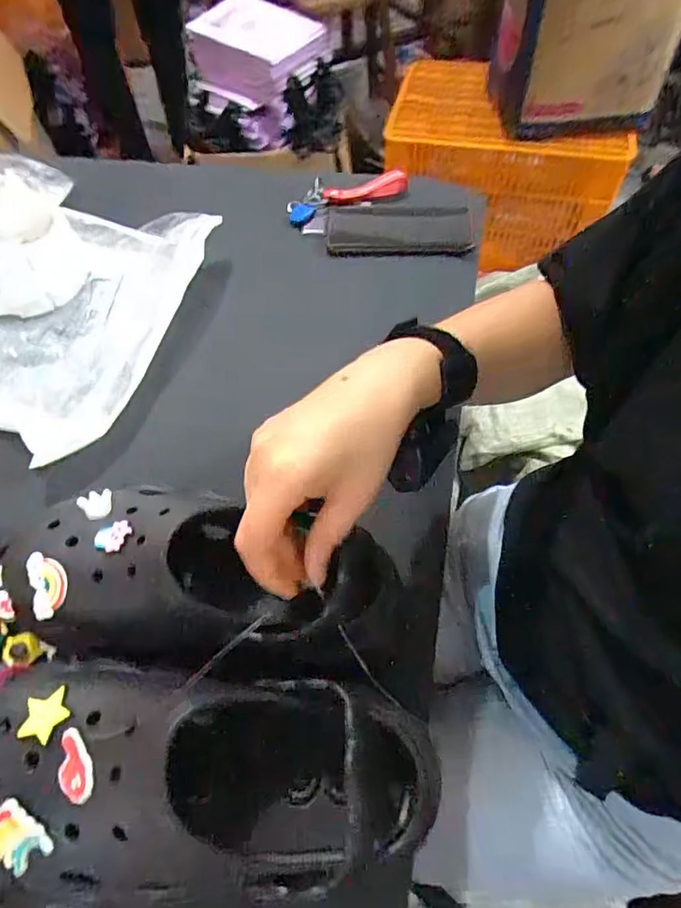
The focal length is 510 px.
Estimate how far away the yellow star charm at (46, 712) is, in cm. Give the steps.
Edges: (62, 685), (41, 745)
True span ≈ 3.4 cm
Span in pixels = sqrt((62 - 41)^2 + (745 - 685)^2) = 64 px
Distance = focal length * true span / span in pixels = 510 * 3.4 / 64 = 27.1 cm
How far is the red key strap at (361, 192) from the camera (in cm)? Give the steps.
Edges: (323, 202), (408, 180)
True span ≈ 10.3 cm
Span in pixels = sqrt((408 - 323)^2 + (202 - 180)^2) = 88 px
Distance = focal length * true span / span in pixels = 510 * 10.3 / 88 = 59.7 cm
